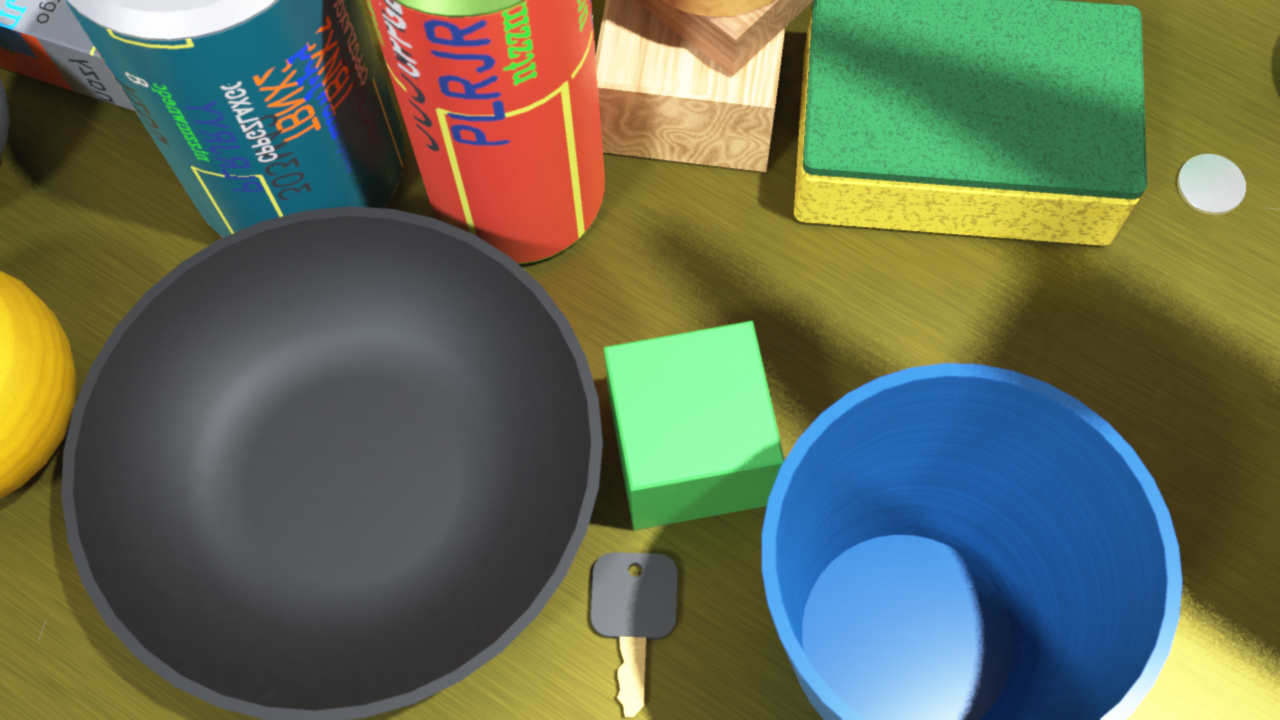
Prompt: Give the depth of the cup @ [969, 554] relative to the camera. Give it in centimetres. Digits only.
Response: 40

Prompt: Give the depth of the surface at [1029, 671] relative to the camera. Give it in centimetres. Digits only.
Response: 37

Prompt: Give the depth of the coin @ [1211, 184] relative to the camera. Give it in centimetres. Digits only.
Response: 44

Prompt: Give the depth of the bowl @ [331, 464] relative to the camera. Give it in centimetres. Digits only.
Response: 41

Prompt: Give the depth of the surface at [33, 692] relative to the camera. Give it in centimetres. Digits only.
Response: 40

